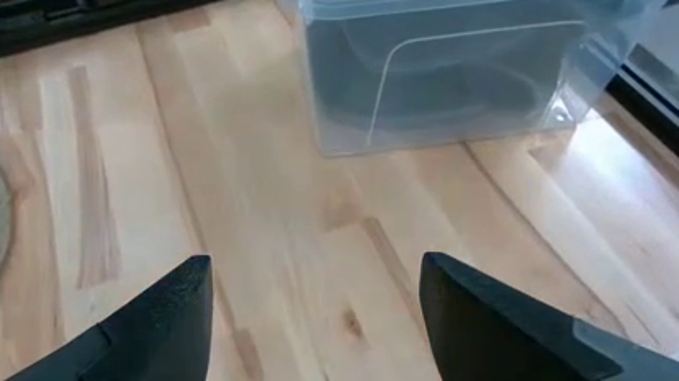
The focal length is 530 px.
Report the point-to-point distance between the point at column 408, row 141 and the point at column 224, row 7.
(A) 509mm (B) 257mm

B

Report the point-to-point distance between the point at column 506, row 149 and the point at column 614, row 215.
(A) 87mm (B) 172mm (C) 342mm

A

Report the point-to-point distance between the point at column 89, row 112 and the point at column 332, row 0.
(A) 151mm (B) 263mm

B

